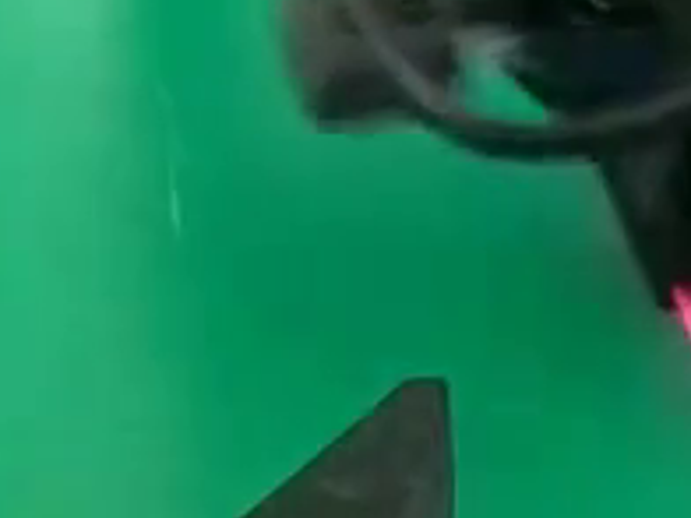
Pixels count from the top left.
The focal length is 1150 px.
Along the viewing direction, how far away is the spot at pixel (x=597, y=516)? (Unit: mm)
about 264 mm
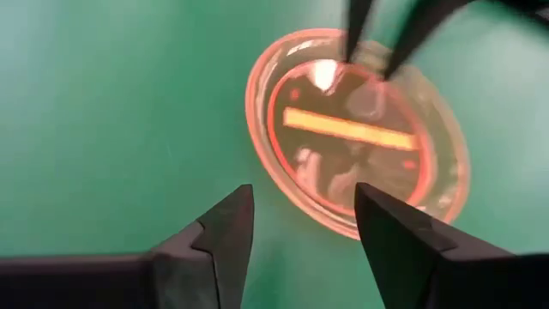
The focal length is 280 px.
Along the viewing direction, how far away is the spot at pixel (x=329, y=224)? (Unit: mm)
about 159 mm
